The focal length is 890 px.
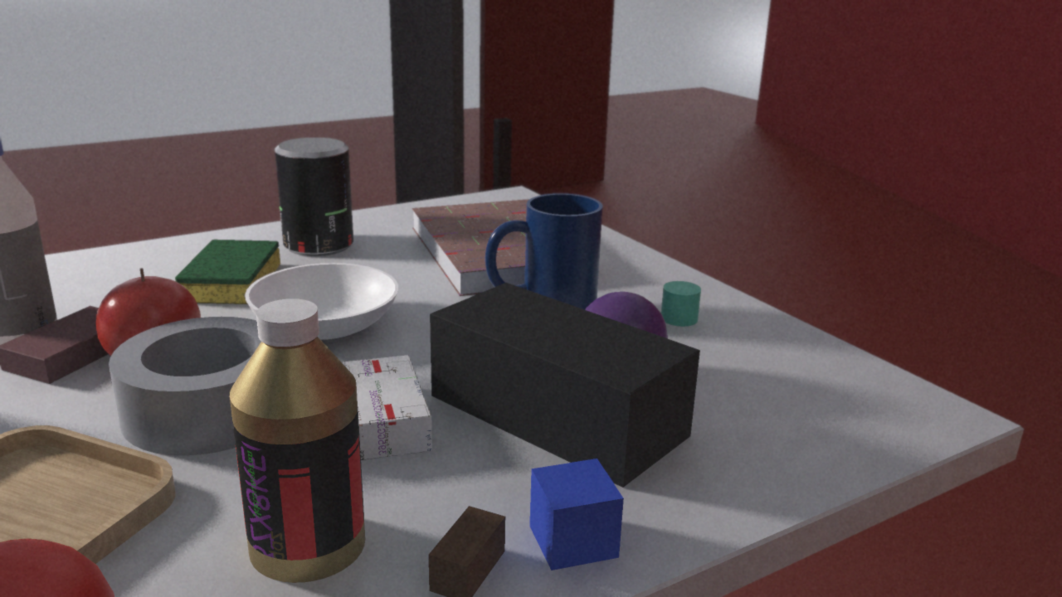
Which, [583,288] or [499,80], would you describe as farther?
[499,80]

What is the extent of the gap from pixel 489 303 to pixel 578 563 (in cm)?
22.3

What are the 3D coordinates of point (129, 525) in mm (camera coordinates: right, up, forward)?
(-228, -128, 506)

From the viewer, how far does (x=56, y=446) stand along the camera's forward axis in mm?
586

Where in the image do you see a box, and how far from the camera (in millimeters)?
(565, 378), 570 millimeters

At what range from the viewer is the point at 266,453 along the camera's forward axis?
0.45 m

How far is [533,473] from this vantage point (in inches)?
20.06

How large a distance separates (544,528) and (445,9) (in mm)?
2663

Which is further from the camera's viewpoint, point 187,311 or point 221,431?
point 187,311

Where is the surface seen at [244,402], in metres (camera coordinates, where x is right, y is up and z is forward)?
(-0.143, -0.052, 0.446)

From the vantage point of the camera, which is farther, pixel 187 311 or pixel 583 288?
pixel 583 288

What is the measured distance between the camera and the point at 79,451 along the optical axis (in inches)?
22.77

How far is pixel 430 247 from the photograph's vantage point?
37.43 inches

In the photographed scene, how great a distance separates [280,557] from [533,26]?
3524mm

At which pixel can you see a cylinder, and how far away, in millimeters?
(680, 303), 785 millimeters

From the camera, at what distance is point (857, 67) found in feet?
14.44

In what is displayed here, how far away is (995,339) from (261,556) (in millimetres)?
2713

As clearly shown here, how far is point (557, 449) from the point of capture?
59.4cm

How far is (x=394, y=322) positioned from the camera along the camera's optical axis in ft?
2.58
